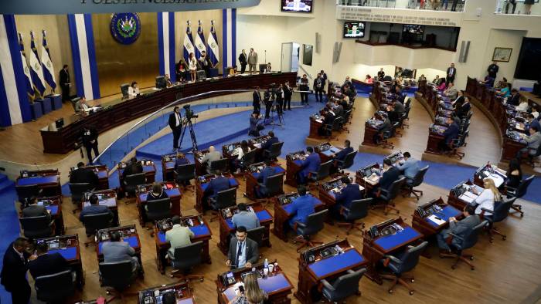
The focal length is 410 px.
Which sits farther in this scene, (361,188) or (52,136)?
(52,136)

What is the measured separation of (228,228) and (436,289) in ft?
12.4

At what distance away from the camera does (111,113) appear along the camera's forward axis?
14.2 meters

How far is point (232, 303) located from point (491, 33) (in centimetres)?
1886

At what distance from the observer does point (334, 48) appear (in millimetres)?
21969

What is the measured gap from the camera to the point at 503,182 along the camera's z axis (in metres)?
9.54

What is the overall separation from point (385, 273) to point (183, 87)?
41.6 ft

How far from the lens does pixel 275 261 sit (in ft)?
20.9

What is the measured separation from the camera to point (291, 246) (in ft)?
26.9

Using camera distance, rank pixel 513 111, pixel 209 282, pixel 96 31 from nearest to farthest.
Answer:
pixel 209 282, pixel 513 111, pixel 96 31

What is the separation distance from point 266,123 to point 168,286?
11.4 metres

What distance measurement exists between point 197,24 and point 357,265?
57.7ft

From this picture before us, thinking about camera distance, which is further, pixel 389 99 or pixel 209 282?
pixel 389 99

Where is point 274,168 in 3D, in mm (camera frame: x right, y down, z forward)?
(106, 414, 10188)

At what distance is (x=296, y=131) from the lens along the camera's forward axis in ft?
52.3

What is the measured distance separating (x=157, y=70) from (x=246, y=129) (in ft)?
21.4

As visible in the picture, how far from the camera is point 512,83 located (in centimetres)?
1955

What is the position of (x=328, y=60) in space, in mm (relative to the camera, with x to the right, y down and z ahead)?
(3174, -4982, 22234)

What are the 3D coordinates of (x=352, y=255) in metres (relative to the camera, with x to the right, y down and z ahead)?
(1.33, 1.70, 6.67)

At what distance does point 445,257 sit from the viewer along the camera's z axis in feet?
25.9

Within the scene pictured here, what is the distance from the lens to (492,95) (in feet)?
54.2

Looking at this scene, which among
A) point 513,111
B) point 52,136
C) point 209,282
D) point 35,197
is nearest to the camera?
point 209,282

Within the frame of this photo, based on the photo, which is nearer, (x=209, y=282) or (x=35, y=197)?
(x=209, y=282)
